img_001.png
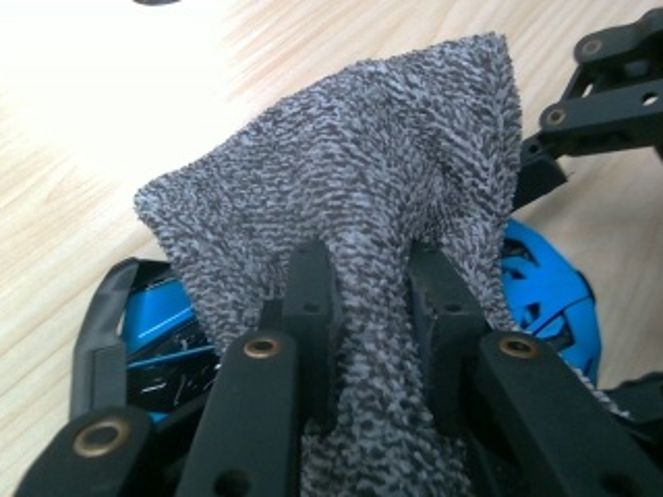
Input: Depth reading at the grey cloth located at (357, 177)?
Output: Roughly 9 cm.
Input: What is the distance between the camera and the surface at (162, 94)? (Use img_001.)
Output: That's 22 cm.
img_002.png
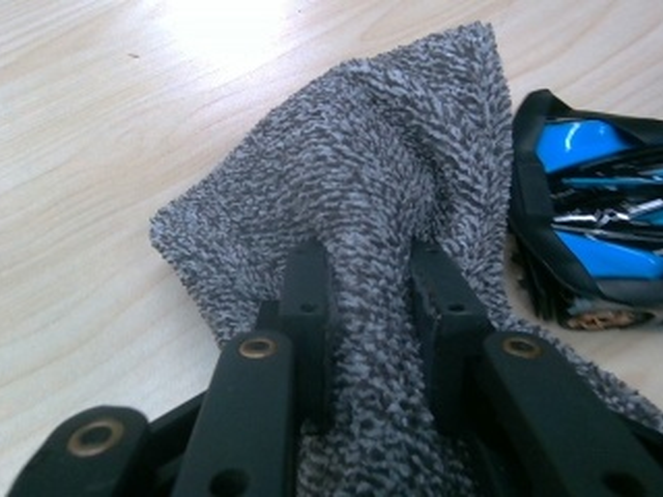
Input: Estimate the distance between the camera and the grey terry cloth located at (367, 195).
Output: Its depth is about 9 cm.
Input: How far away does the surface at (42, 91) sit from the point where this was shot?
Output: Looks like 18 cm.
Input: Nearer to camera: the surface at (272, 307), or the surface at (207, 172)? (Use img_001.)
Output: The surface at (272, 307), by the look of it.
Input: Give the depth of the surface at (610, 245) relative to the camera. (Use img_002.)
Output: Somewhere near 13 cm.
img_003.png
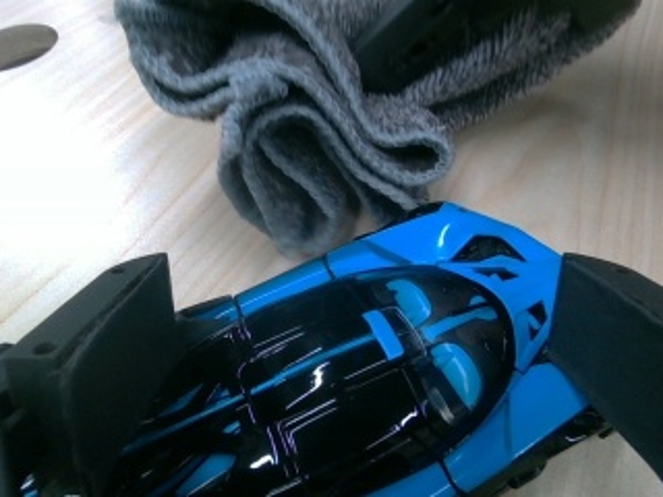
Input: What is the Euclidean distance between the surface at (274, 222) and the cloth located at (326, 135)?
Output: ~3 cm
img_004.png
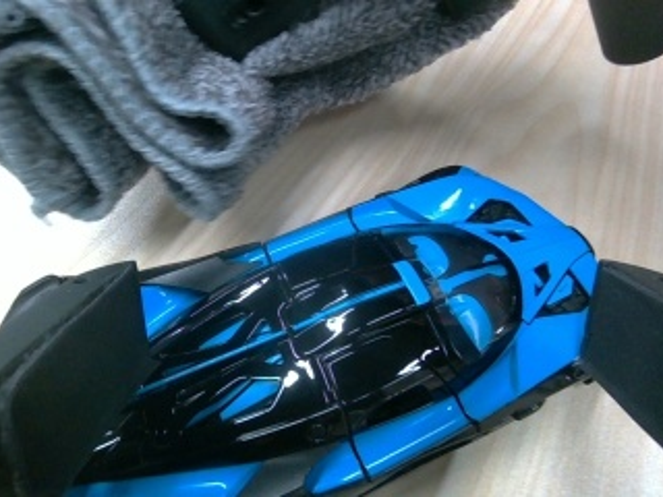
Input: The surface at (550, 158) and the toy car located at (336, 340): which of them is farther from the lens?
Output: That would be the surface at (550, 158).
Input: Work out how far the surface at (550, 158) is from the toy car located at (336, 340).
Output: Just about 13 cm.
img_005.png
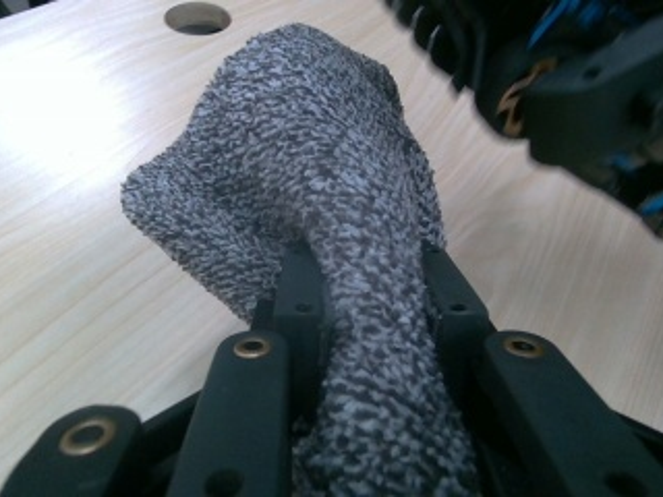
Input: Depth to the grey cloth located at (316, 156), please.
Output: 9 cm from the camera.
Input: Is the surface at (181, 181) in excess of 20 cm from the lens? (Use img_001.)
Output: Nope
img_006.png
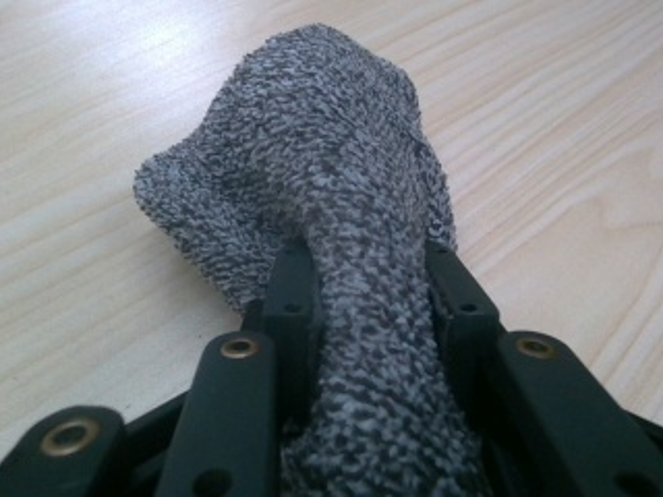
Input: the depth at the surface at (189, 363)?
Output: It's 13 cm away.
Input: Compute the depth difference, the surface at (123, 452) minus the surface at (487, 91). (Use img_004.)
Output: -12 cm, approximately.
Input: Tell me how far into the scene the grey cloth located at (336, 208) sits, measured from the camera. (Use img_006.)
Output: Roughly 9 cm.
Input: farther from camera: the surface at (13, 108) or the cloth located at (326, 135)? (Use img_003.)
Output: My answer is the surface at (13, 108).
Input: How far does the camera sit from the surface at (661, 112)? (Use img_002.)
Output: Close to 18 cm.
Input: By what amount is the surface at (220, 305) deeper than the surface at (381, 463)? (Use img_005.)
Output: 14 cm farther.
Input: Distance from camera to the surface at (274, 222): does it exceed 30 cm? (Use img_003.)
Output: Nope
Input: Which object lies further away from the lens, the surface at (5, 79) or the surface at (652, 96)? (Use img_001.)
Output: The surface at (5, 79) is the more distant one.
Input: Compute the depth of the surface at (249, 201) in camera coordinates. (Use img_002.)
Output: It's roughly 11 cm from the lens.
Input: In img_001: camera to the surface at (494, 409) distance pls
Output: Maybe 6 cm.
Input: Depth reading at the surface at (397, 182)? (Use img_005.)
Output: I'd estimate 10 cm.
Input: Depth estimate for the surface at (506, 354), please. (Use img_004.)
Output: 10 cm or so.
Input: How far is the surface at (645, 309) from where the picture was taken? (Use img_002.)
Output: Around 12 cm.
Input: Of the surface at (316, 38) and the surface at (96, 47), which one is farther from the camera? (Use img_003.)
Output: That's the surface at (96, 47).
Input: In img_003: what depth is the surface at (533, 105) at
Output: I'd estimate 19 cm.
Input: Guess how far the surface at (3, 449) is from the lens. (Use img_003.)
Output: Close to 5 cm.
